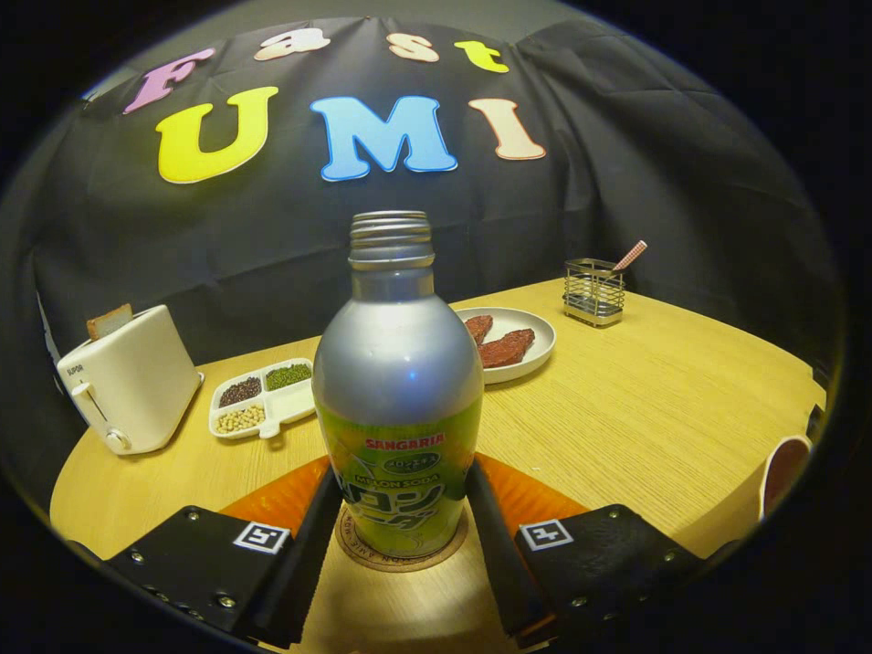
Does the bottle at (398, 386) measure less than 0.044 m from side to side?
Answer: no
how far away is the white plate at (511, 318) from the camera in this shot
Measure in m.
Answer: 0.409 m
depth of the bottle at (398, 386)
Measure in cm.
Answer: 8.3 cm
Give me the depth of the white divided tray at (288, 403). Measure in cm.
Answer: 29.5 cm
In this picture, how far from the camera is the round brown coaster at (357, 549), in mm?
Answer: 132 mm
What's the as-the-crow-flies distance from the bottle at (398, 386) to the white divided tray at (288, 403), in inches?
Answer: 10.0 in
